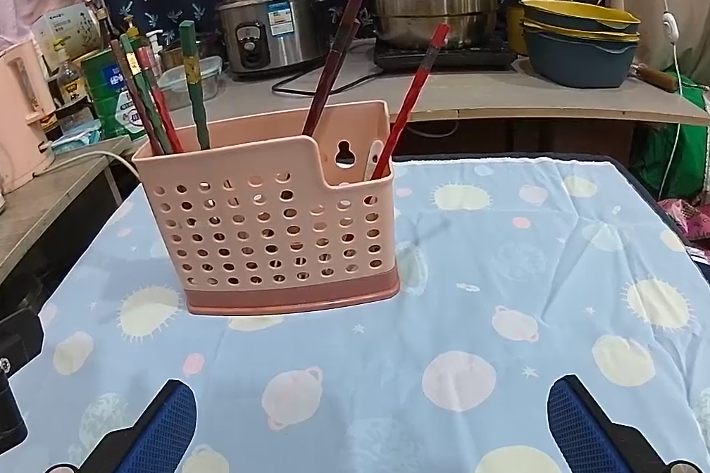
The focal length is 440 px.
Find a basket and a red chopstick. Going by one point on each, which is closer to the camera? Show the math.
Basket: at (270, 219), depth ≈ 30.1 cm
Red chopstick: at (348, 26), depth ≈ 23.2 cm
Compare the depths: 23.2 < 30.1
Closer: red chopstick
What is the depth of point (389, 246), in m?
0.336
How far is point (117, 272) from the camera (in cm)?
40.5
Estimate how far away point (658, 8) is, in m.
0.802
